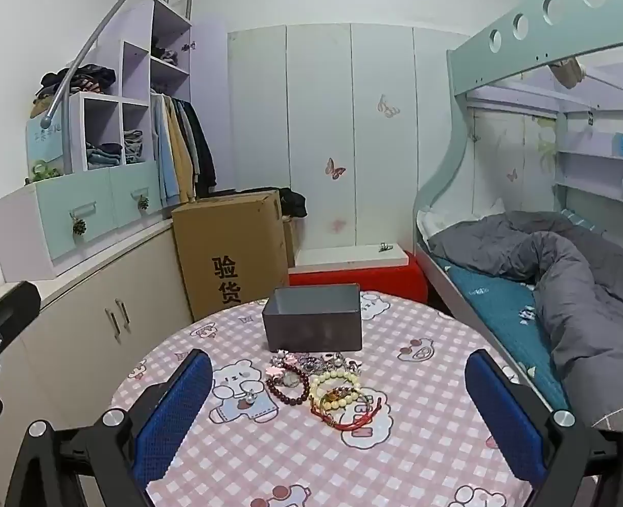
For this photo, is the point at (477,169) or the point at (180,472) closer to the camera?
point at (180,472)
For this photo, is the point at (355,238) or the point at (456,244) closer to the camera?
point at (456,244)
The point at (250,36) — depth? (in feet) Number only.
5.3
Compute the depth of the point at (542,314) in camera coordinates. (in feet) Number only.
2.6
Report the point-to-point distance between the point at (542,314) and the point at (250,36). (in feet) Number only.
6.9
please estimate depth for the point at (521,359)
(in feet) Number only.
2.4
